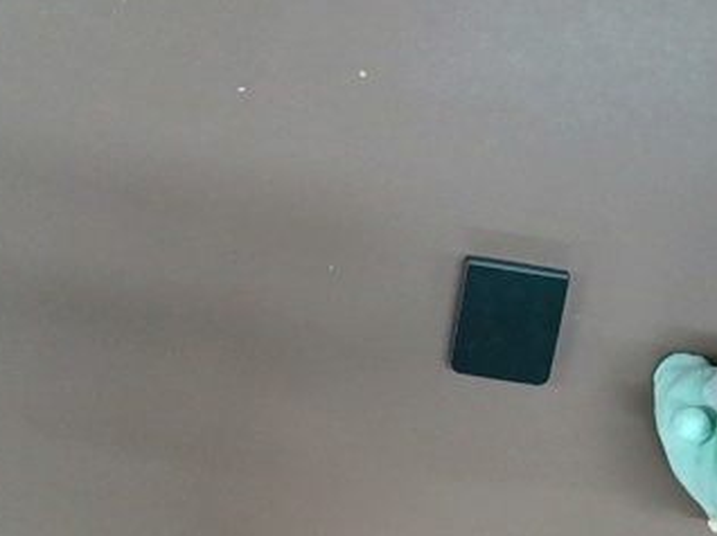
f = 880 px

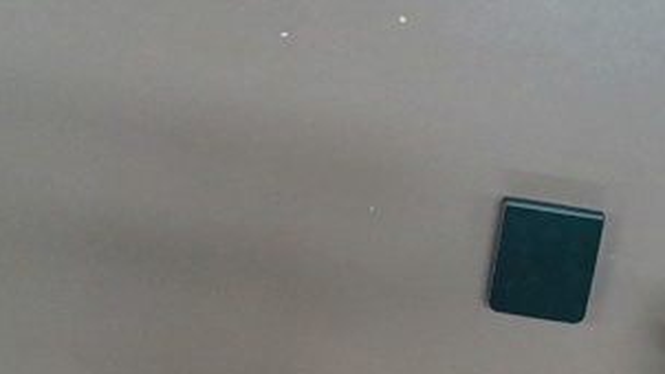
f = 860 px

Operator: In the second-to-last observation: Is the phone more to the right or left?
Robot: right
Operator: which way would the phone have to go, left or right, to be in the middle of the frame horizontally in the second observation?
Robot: left
